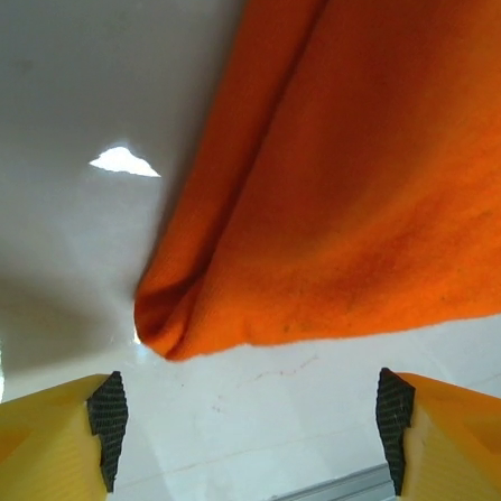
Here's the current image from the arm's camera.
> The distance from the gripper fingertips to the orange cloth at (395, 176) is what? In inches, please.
2.1 in
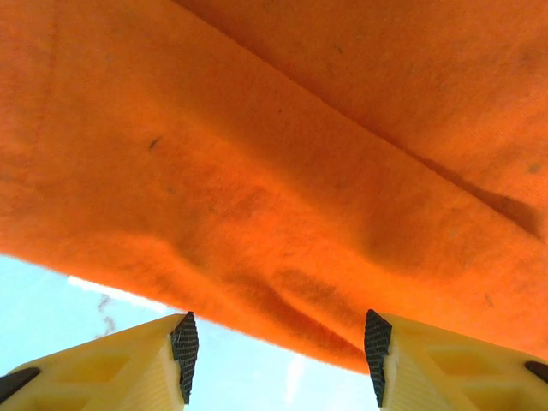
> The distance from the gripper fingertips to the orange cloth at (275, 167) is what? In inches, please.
1.8 in
